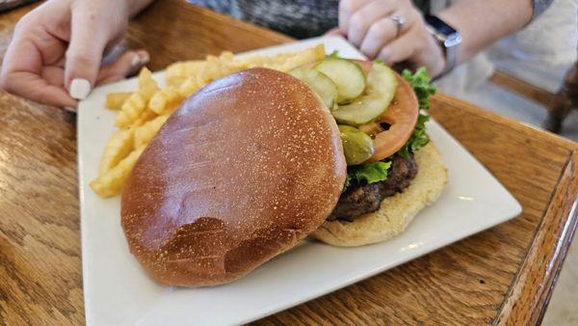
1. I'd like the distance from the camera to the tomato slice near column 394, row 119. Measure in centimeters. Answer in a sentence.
The tomato slice near column 394, row 119 is at a depth of 38.0cm.
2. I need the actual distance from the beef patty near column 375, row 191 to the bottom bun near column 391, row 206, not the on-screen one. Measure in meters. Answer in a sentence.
The vector from the beef patty near column 375, row 191 to the bottom bun near column 391, row 206 has a length of 0.019m.
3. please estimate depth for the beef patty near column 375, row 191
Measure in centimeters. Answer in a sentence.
The beef patty near column 375, row 191 lies at roughly 36.2cm from the camera.
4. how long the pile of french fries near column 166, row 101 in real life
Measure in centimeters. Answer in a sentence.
Along its longest axis, the pile of french fries near column 166, row 101 measures 16.3cm.
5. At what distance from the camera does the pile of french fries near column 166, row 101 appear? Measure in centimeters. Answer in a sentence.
The distance from the camera to the pile of french fries near column 166, row 101 is 40.6cm.
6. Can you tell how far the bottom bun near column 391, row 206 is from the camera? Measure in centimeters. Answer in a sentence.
The z-distance from the camera to the bottom bun near column 391, row 206 is 37.4cm.
